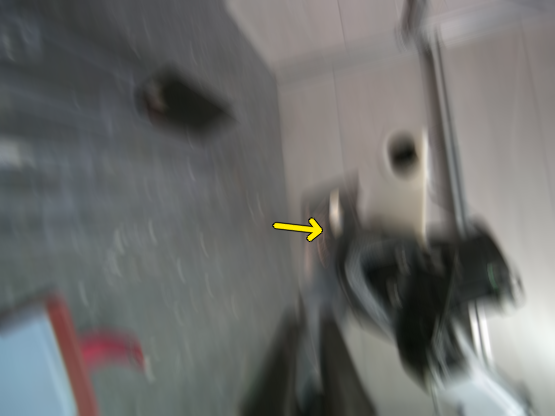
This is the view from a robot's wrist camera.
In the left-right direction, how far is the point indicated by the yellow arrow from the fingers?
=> 0.5 centimeters to the right
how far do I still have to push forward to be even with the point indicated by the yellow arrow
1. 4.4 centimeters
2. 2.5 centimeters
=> 2.
